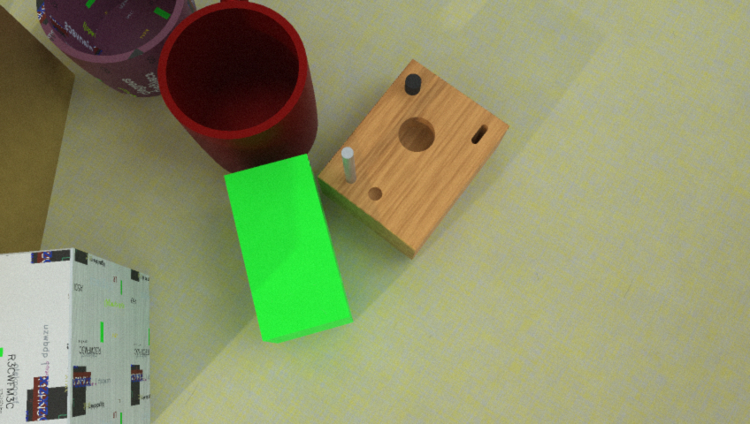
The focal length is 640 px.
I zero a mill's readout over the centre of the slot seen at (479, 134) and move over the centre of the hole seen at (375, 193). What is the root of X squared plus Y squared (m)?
about 0.065 m

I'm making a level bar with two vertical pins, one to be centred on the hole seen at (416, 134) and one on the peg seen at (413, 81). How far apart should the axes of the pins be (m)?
about 0.027 m

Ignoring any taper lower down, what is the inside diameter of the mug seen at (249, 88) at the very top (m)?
about 0.064 m

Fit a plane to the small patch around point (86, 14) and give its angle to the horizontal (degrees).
about 83 degrees

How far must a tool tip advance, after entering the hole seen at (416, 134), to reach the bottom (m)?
about 0.016 m

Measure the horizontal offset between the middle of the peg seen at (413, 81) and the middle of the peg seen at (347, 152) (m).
about 0.061 m

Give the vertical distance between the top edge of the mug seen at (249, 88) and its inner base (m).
about 0.069 m

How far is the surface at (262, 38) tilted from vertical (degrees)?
about 1 degree

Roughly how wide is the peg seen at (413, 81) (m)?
about 0.009 m

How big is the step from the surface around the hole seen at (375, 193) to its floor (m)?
about 0.005 m

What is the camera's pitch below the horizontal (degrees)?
about 77 degrees

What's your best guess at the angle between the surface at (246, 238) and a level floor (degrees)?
about 0 degrees

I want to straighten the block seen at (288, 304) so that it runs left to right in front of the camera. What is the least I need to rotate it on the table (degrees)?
about 74 degrees

